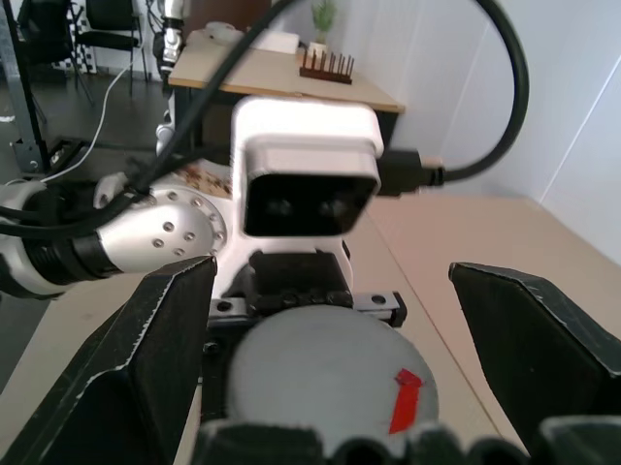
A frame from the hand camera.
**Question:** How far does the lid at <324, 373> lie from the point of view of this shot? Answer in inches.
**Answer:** about 3.7 in

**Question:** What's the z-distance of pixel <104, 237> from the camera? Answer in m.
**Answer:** about 0.211 m

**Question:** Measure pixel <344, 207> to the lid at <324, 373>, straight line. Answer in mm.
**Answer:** about 56 mm

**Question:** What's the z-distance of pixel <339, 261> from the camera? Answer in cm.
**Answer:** about 16.5 cm

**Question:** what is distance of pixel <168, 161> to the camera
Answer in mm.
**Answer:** about 148 mm

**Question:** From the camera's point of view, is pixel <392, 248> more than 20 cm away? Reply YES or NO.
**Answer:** YES

